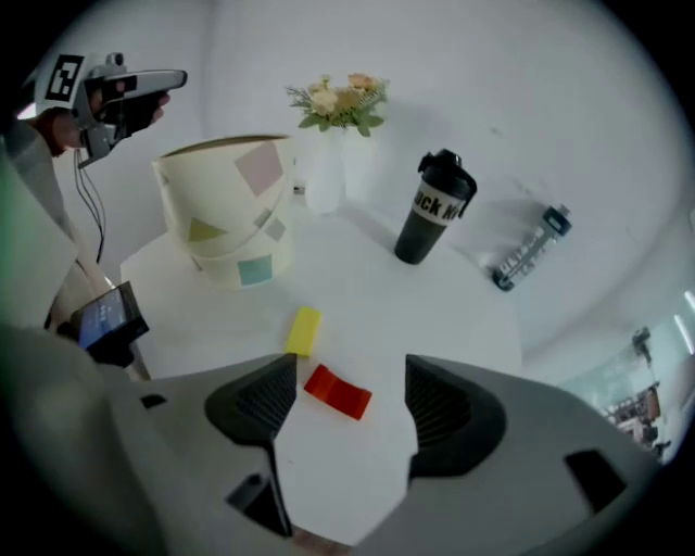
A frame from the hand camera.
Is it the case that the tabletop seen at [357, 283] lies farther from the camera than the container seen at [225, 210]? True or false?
true
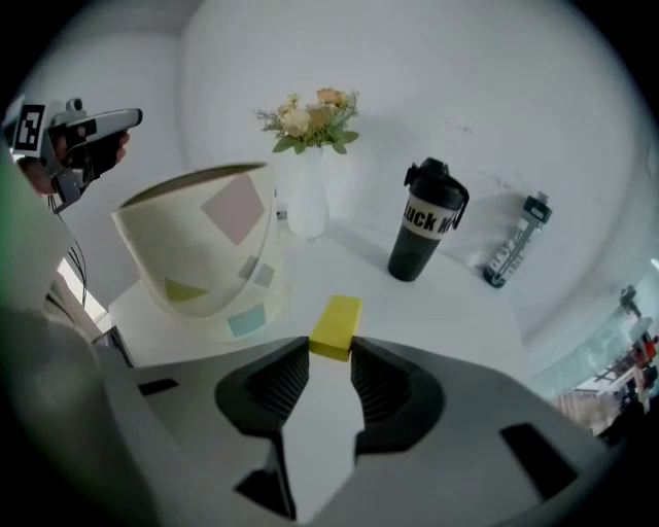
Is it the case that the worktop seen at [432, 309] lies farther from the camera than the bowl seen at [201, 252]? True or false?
true
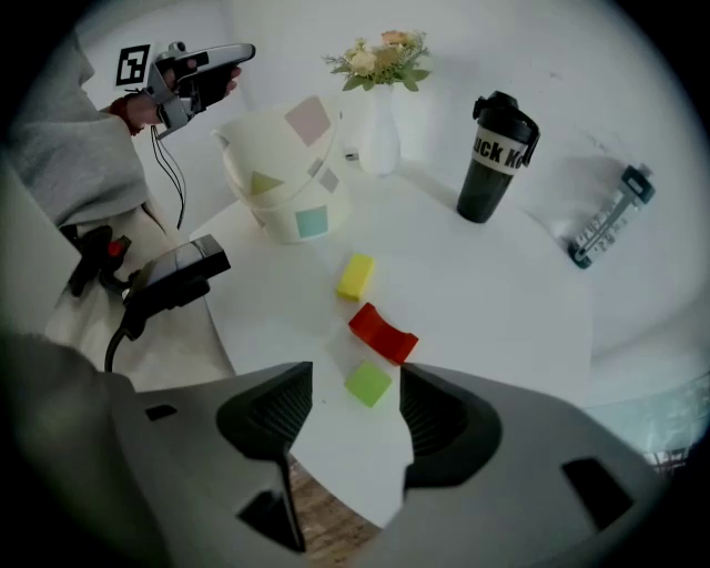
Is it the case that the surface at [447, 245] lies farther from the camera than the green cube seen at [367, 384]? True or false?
true
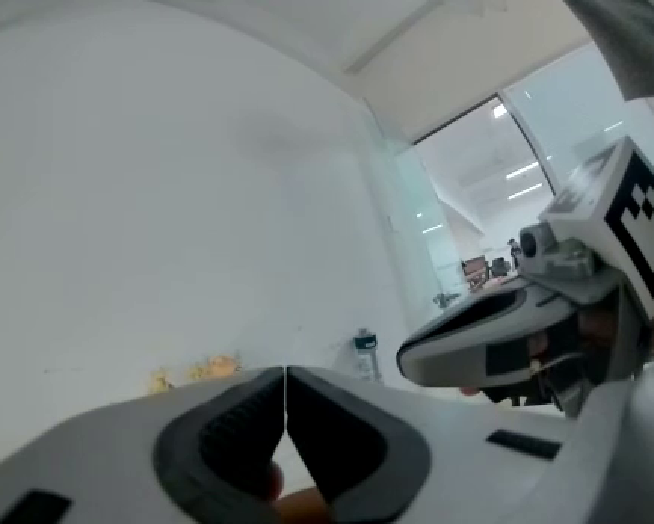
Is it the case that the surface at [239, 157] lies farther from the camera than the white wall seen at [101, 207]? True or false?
true
